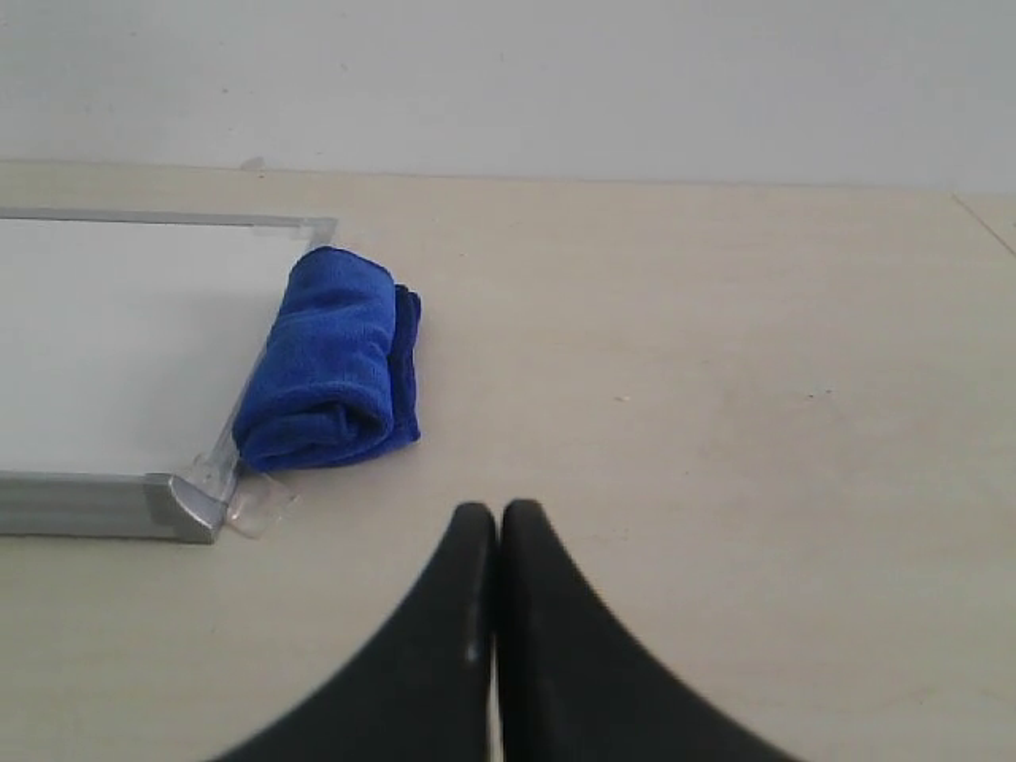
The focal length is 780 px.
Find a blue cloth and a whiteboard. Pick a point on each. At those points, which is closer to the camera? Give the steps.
Blue cloth: at (329, 400), depth ~ 37.2 cm
Whiteboard: at (135, 326), depth ~ 47.4 cm
Depths: 37.2 < 47.4
Closer: blue cloth
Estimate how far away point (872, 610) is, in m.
0.322
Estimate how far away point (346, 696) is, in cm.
6.7
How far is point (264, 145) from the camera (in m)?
0.656
